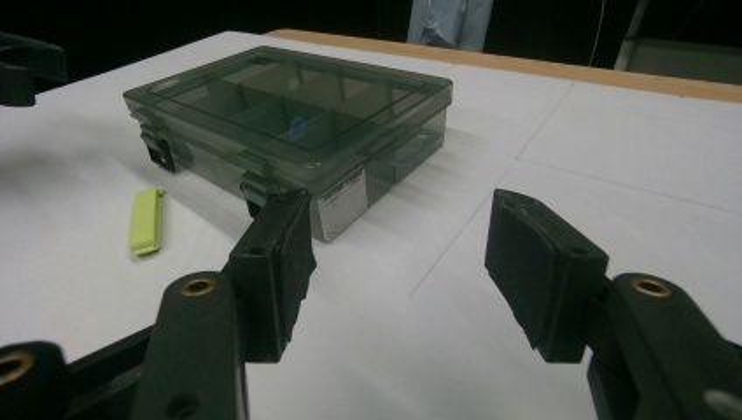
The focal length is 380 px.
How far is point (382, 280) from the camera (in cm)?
18.1
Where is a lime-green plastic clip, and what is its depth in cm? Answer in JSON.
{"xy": [146, 237], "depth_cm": 20.7}
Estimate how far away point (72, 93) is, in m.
0.452
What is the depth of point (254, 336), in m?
0.074
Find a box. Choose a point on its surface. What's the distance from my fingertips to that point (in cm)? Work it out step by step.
Where the fingertips would meet: at (400, 232), depth ~ 11.2 cm
Box: at (279, 119), depth ~ 26.7 cm
Ahead = object depth - fingertip depth = 26.7 - 11.2 = 15.5 cm
Right of the fingertips ~ -7.3 cm
Down from the fingertips ~ -7.0 cm
Distance = sqrt(ahead**2 + right**2 + down**2) = sqrt(15.5**2 + (-7.3)**2 + (-7.0)**2) = 18.5 cm
